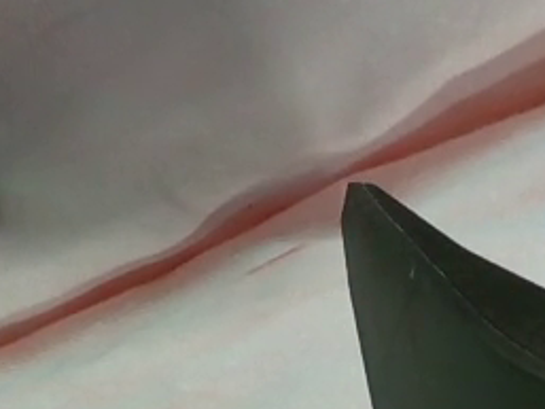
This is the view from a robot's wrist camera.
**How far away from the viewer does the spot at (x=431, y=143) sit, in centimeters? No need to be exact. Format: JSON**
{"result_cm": 17}

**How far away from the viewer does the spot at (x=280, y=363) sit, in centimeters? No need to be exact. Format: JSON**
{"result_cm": 22}

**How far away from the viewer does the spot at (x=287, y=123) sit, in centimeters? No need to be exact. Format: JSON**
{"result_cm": 16}

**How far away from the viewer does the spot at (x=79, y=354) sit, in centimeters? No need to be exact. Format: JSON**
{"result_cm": 19}

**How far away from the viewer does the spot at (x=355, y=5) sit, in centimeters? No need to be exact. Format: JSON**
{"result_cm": 14}

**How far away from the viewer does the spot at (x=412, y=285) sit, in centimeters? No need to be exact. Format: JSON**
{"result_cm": 11}

